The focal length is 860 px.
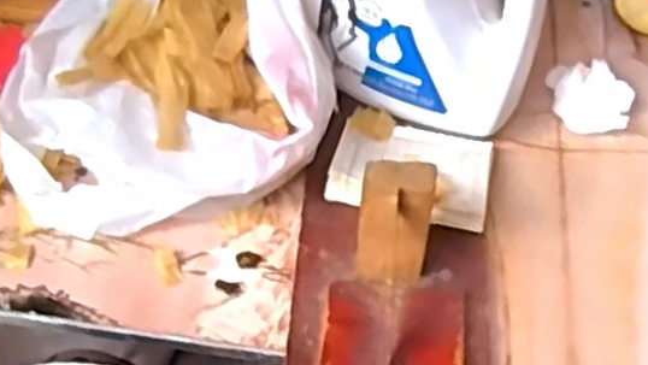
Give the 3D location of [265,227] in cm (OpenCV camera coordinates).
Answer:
(-3.9, 3.0, 57.1)

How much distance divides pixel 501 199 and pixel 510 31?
0.12 metres

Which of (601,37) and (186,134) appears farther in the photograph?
(601,37)

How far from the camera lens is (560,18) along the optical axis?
0.70 meters

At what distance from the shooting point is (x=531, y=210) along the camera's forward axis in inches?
23.05

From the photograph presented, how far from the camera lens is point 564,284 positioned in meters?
0.55

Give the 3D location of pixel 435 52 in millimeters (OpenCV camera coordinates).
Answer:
(72, -84, 558)

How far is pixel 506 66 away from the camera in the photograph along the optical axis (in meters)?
0.55

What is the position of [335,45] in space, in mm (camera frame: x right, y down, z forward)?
(8, -94, 589)

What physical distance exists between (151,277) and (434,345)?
0.610 feet

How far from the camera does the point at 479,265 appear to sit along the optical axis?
1.799ft

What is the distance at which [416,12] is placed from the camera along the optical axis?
1.753 ft

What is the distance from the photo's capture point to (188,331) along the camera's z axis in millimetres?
529

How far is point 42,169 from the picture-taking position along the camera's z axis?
21.94 inches

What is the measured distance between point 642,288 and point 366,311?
182mm

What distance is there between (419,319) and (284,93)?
15.4 centimetres

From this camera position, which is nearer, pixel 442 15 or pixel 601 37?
pixel 442 15

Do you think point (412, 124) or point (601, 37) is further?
point (601, 37)

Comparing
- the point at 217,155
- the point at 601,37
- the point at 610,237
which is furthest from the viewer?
the point at 601,37

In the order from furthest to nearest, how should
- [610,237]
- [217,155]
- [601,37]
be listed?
[601,37], [610,237], [217,155]

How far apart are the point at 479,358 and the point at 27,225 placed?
30.5 centimetres

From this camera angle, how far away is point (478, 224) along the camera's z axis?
1.800ft

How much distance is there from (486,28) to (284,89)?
5.92 inches
